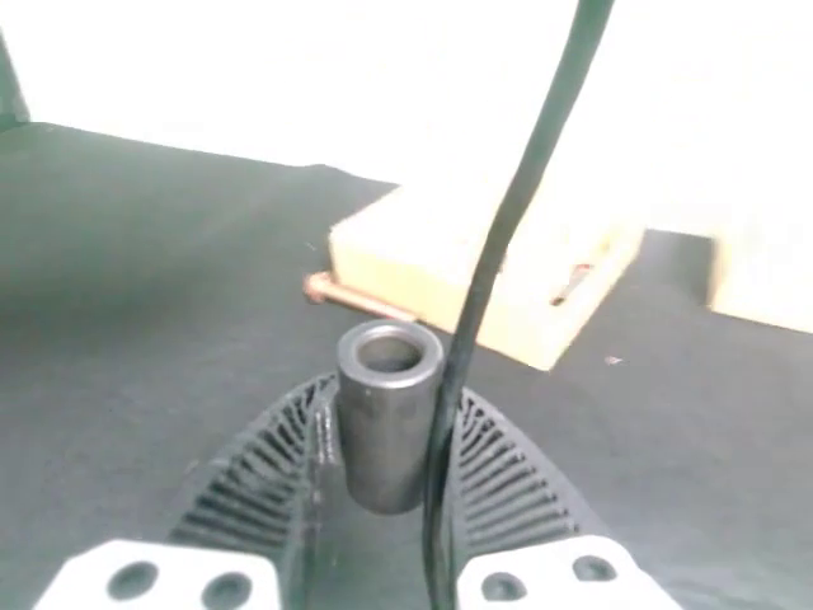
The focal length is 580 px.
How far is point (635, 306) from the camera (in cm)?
38.3
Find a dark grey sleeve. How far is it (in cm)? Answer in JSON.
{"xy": [381, 451], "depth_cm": 11.1}
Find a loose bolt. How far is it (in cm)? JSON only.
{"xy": [361, 300], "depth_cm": 35.8}
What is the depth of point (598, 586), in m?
0.074
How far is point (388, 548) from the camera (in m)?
0.249
